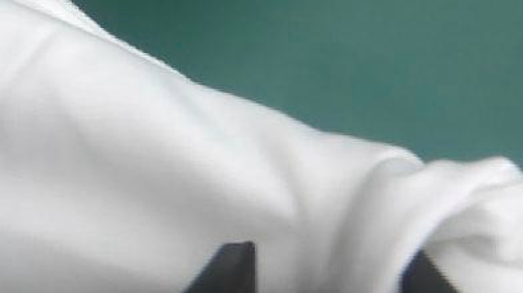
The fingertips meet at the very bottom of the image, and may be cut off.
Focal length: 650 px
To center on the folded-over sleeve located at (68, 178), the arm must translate left.
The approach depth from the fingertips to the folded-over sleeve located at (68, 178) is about 32 millimeters.
